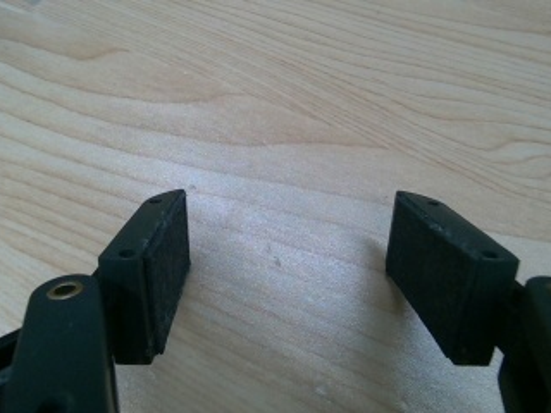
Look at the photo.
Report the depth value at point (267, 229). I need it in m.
0.116 m.
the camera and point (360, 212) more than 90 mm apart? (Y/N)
Y.
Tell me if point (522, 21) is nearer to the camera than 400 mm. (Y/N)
Y.
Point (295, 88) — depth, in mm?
144 mm.
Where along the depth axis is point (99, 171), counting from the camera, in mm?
123 mm.
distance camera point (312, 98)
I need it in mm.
142 mm.
